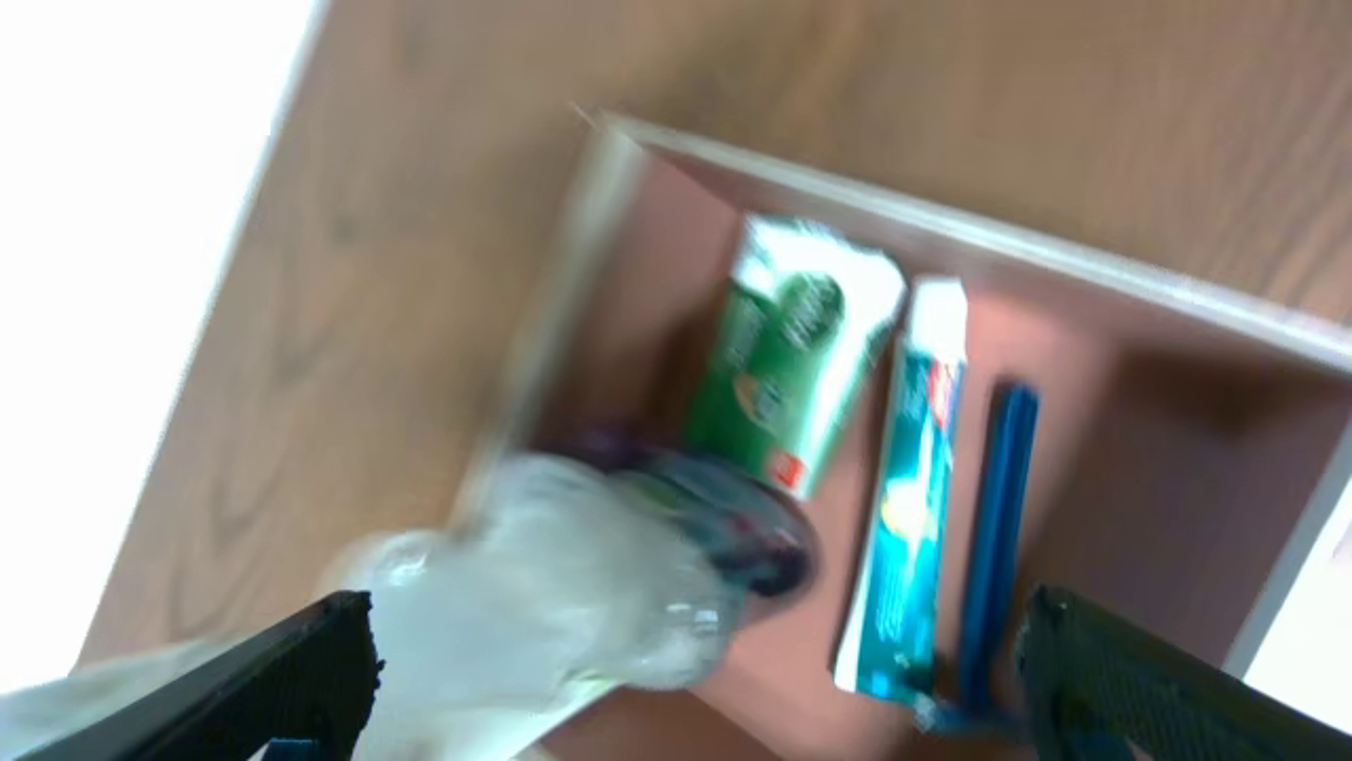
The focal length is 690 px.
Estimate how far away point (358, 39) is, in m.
0.40
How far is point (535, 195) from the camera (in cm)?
33.1
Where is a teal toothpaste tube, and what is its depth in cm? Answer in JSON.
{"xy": [884, 656], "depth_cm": 23.3}
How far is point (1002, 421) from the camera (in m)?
0.23
